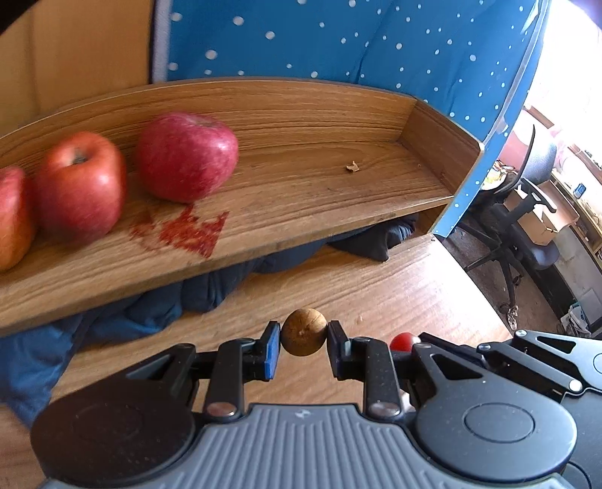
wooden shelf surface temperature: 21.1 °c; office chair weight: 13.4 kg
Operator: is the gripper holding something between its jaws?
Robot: yes, it's holding a small round brown object.
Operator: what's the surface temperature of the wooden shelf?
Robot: 21.1 °c
Operator: I'd like the distance from the camera to the dark cloth @ (x=113, y=316). Use a full sentence.
Robot: From the lens, the dark cloth @ (x=113, y=316) is about 158 mm away.
Operator: For this image, determine the depth of the point at (x=237, y=34). Use a full sentence.
Robot: The point at (x=237, y=34) has a depth from the camera of 148 mm.
Operator: I need to know: is the point at (x=496, y=310) nearer the camera than the wooden shelf @ (x=301, y=196) is?
Robot: nope
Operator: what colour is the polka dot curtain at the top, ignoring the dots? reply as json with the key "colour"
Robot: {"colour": "blue"}
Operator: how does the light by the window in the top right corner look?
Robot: very bright, washed out
